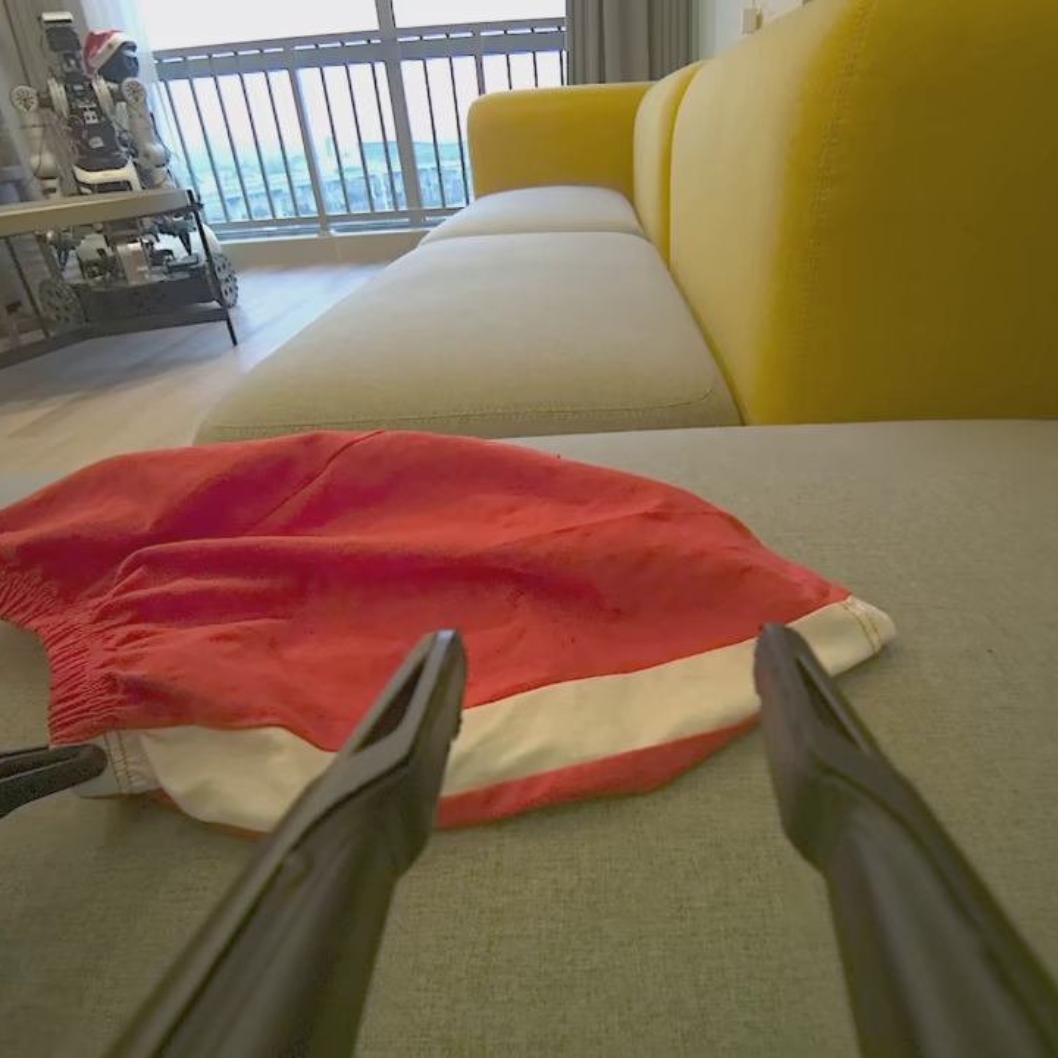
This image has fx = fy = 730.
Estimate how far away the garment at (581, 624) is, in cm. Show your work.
Real size ~ 32.9 cm
Endpoints: (37, 637), (889, 617)
Size in the image = sqrt((889 - 37)**2 + (637 - 617)**2) = 852 px
Depth = focal length * real size / size in the image = 730 * 32.9 / 852 = 28.2 cm
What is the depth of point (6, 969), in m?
0.21
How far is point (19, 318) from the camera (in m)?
2.71
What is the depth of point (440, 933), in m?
0.21
